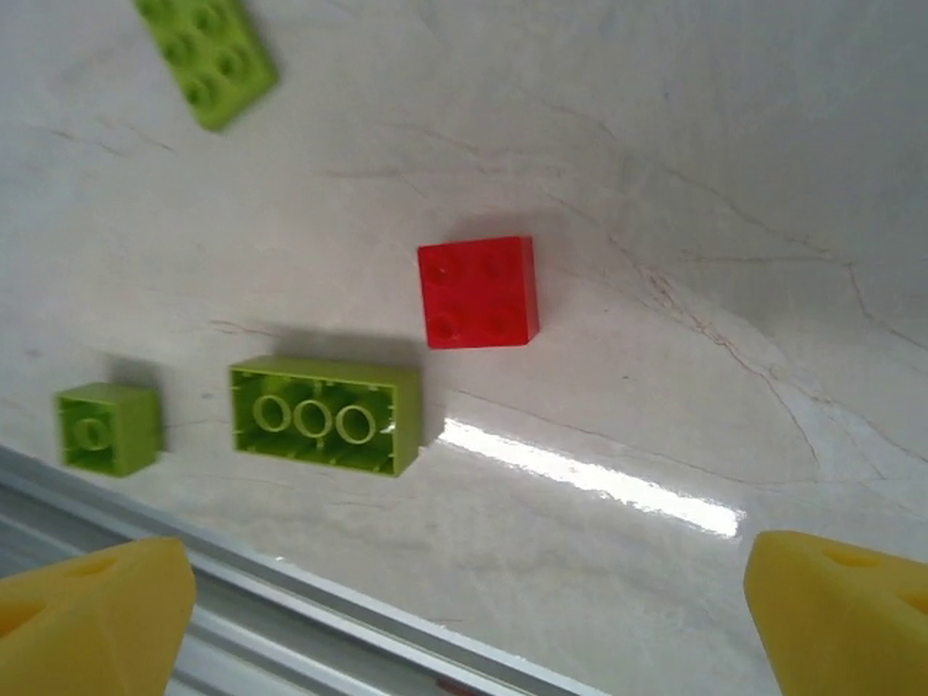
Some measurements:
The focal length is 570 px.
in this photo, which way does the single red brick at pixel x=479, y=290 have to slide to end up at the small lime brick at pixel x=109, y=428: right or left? Left.
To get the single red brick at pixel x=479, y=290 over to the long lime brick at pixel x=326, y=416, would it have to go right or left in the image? Left.
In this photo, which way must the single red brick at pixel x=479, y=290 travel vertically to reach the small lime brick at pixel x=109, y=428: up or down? Down.
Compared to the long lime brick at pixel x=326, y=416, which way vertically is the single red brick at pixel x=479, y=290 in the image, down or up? Up.
